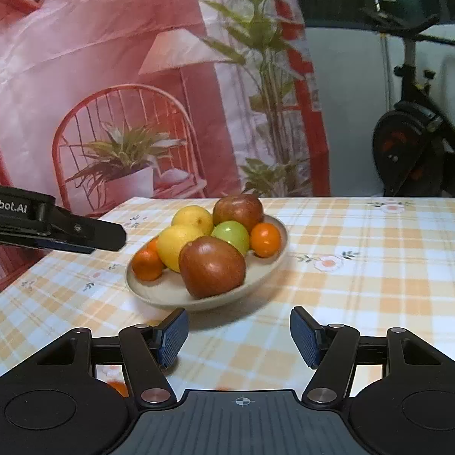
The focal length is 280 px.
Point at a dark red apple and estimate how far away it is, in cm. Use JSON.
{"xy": [213, 268], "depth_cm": 24.2}
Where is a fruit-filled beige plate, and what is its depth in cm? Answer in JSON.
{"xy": [167, 293], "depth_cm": 30.4}
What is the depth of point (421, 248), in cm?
27.3
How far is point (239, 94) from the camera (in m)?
0.787
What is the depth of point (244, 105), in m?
0.810
